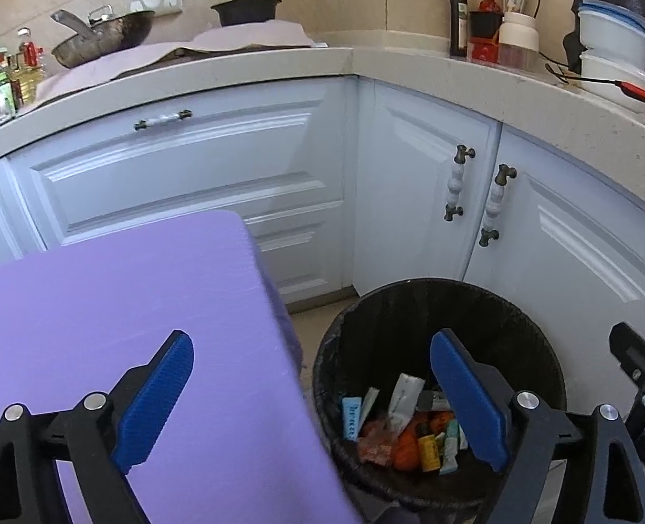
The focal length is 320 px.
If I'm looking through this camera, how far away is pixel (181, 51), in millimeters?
500 millimeters.
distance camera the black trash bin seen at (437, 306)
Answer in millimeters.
386 millimeters.
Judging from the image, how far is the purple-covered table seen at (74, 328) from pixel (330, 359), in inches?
9.9 inches.
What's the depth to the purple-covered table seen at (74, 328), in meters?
0.229 meters.
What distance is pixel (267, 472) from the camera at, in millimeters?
154 millimeters.
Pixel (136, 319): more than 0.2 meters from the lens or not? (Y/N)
Y.
